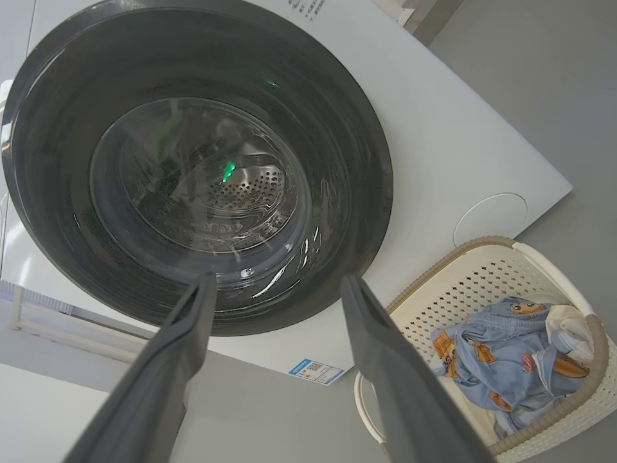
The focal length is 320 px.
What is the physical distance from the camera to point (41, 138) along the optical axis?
30.9cm

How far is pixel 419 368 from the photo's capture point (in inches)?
2.93

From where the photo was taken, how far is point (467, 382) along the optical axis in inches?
16.26

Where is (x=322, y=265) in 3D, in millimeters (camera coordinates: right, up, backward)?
(18, -48, -445)

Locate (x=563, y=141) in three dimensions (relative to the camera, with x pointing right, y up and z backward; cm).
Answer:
(40.1, 14.2, -54.0)

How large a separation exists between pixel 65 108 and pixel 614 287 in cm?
65.6

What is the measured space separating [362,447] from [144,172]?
601 millimetres

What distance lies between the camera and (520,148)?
1.388 ft

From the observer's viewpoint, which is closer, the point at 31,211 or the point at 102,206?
the point at 31,211

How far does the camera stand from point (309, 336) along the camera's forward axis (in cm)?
58.8

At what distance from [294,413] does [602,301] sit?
25.37 inches

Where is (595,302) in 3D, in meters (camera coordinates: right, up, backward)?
(0.348, -0.086, -0.417)

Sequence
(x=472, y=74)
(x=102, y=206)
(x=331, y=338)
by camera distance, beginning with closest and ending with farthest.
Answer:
1. (x=102, y=206)
2. (x=331, y=338)
3. (x=472, y=74)

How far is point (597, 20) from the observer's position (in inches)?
22.79

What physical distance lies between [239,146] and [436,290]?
34.4cm

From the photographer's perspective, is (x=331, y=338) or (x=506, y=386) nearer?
(x=506, y=386)

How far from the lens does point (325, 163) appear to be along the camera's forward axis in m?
0.359

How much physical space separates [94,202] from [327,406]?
61.6 centimetres

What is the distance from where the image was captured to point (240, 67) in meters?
0.288

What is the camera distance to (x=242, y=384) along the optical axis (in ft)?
3.439

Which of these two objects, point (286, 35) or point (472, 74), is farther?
point (472, 74)

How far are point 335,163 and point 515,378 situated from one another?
31.1cm

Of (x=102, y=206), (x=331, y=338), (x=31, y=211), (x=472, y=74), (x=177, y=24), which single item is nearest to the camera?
(x=177, y=24)
